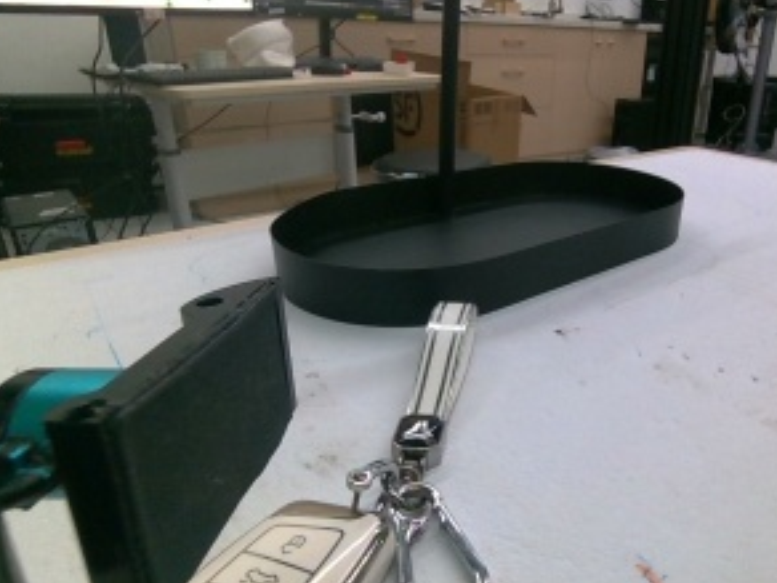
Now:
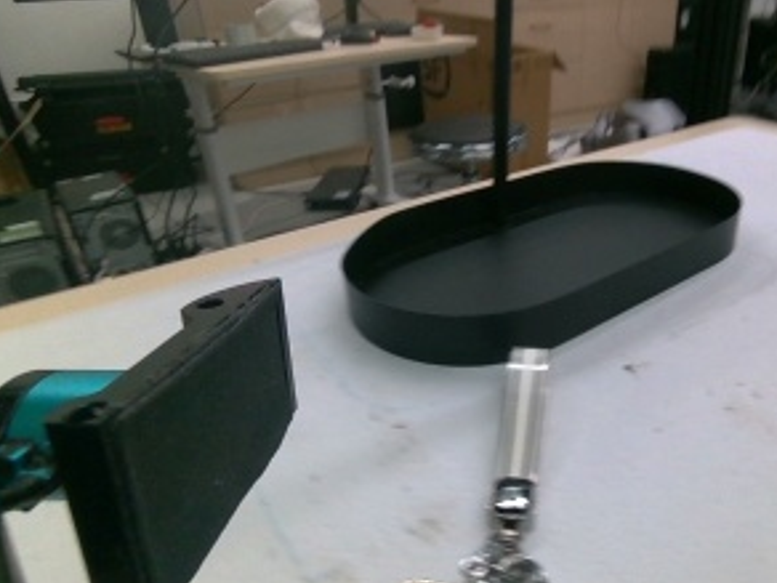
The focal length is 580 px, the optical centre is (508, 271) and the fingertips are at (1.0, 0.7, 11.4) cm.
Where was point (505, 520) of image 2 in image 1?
[406, 452]
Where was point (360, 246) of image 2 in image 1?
[292, 217]
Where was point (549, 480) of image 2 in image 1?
[462, 423]
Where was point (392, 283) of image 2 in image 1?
[326, 252]
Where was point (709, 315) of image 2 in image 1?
[646, 291]
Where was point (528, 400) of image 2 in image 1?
[448, 350]
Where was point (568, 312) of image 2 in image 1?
[503, 283]
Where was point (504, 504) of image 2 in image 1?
[407, 436]
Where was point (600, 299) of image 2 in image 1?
[537, 272]
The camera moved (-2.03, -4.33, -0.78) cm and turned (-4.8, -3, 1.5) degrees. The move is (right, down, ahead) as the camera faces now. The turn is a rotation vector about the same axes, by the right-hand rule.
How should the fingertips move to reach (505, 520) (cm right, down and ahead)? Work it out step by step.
Same point in image 1: (406, 452)
Lens distortion: small
With the camera's turn undone = (406, 452) rotated by (4.8, 3, -1.5) degrees = (443, 401)
Disparity in y = 401 - 520 = -119 px
Pixels from centre = 401 - 271 = 130 px
Depth = (focal length · move down - pixels from centre · move ahead) / disparity = (580 · (-4.33) - 130 · (-0.78)) / (-119) = (-2511.4 - (-101.4)) / (-119) = -2410 / (-119) = 20.3 cm
Right of the camera = (x - centre x) · depth / focal length = (505 - 508) · 20.3 / 580 = -0.1 cm
Down from the camera = (y - centre y) · depth / focal length = (520 - 271) · 20.3 / 580 = 8.7 cm
From the fingertips = (right, down, depth) - fingertips = (-0.1, 8.7, 20.3) - (1.0, 0.7, 11.4) = (-1.1, 8.0, 8.9) cm
Would closing now pinch that exact spot? no
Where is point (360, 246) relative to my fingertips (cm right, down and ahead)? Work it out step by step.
Same point in image 1: (292, 217)
Lens distortion: small
With the camera's turn undone = (292, 217) rotated by (4.8, 3, -1.5) degrees = (322, 174)
Disparity in y = 174 - 246 = -72 px
Pixels from centre = 174 - 271 = -97 px
Depth = (focal length · move down - pixels from centre · move ahead) / disparity = (580 · (-4.33) - (-97) · (-0.78)) / (-72) = (-2511.4 - 75.66) / (-72) = -2587.06 / (-72) = 35.9 cm
Right of the camera = (x - centre x) · depth / focal length = (360 - 508) · 35.9 / 580 = -9.2 cm
Down from the camera = (y - centre y) · depth / focal length = (246 - 271) · 35.9 / 580 = -1.5 cm
From the fingertips = (right, down, depth) - fingertips = (-9.2, -1.5, 35.9) - (1.0, 0.7, 11.4) = (-10.2, -2.2, 24.5) cm
Would closing now pinch that exact spot? no
